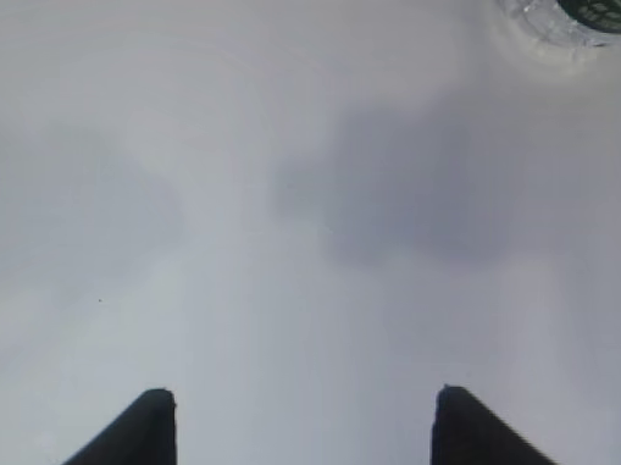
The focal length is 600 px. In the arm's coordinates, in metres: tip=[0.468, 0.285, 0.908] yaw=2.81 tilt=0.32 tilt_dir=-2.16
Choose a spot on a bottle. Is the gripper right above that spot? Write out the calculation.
Bottle: pixel (564, 23)
Where the gripper would land: (274, 329)
Offset right in the picture ~ 0.109 m
Offset up in the picture ~ 0.121 m
Picture right, in the arm's axes = (cos(yaw), sin(yaw)) = (cos(2.81), sin(2.81)) = (-0.946, 0.326)
Picture up, in the arm's axes = (-sin(yaw), cos(yaw)) = (-0.326, -0.946)
Move = offset right * picture right + offset up * picture up = 0.109 * (-0.946, 0.326) + 0.121 * (-0.326, -0.946) = (-0.143, -0.079) m
New position = tip + move = (0.468, 0.285) + (-0.143, -0.079) = (0.325, 0.206) m
Length of the move = sqrt((-0.143)**2 + (-0.079)**2) = 0.163 m
Lined up (within 0.02 m)? 0.163 >= 0.02, so no
